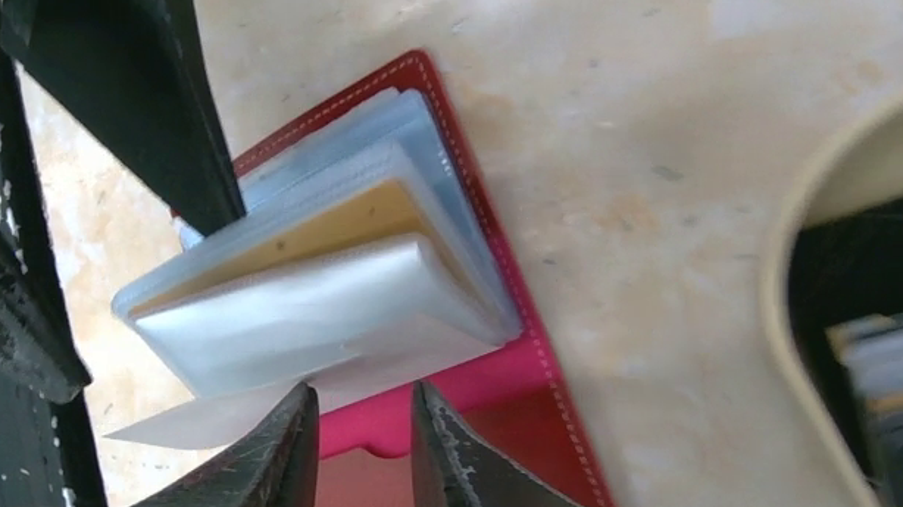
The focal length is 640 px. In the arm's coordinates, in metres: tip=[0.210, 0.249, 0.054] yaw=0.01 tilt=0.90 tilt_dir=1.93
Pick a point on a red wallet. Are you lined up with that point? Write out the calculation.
Red wallet: pixel (503, 387)
Going straight down, the gripper lands at: (393, 386)
Gap right in the picture: about 0.024 m
Gap up in the picture: about -0.002 m
Picture right, in the arm's axes = (cos(yaw), sin(yaw)) = (cos(0.01), sin(0.01)) = (1.000, 0.010)
Picture up, in the arm's axes = (-sin(yaw), cos(yaw)) = (-0.010, 1.000)
Move = gap right * picture right + gap up * picture up = 0.024 * (1.000, 0.010) + (-0.002) * (-0.010, 1.000) = (0.024, -0.002) m
Target = tip + move = (0.210, 0.249) + (0.024, -0.002) = (0.234, 0.247) m
Length of the move = sqrt(0.024^2 + (-0.002)^2) = 0.024 m
Lined up (within 0.02 m)? 0.024 >= 0.02, so no
